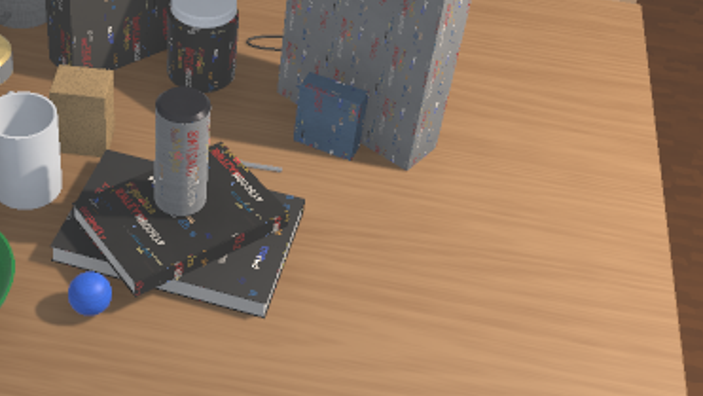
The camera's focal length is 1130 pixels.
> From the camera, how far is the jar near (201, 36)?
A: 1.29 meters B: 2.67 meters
A: 1.29 meters
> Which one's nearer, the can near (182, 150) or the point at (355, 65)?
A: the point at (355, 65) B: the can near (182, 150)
B: the can near (182, 150)
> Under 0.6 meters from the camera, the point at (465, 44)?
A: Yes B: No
B: No
